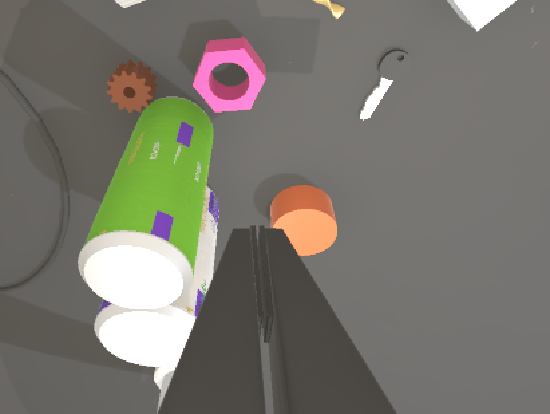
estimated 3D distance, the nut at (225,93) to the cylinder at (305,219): 11.0 centimeters.
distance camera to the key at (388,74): 26.4 centimeters.
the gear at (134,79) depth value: 24.2 centimeters.
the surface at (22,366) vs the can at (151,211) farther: The surface at (22,366).
